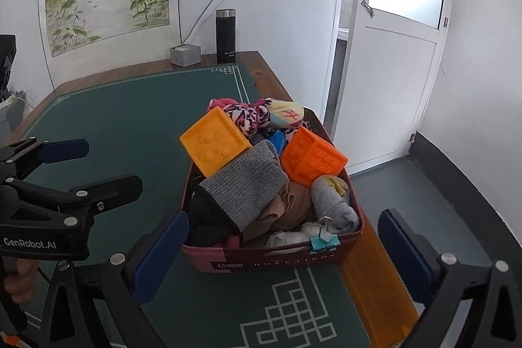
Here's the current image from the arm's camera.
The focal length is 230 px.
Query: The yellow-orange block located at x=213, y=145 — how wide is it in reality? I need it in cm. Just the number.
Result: 5.7
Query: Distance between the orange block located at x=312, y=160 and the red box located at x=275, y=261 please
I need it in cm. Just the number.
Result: 11.5
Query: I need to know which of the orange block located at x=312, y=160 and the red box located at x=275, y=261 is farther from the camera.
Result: orange block
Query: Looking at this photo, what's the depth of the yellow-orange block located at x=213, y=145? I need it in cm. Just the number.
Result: 21.9
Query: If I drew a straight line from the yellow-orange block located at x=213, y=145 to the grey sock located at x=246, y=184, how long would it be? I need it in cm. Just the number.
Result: 5.2
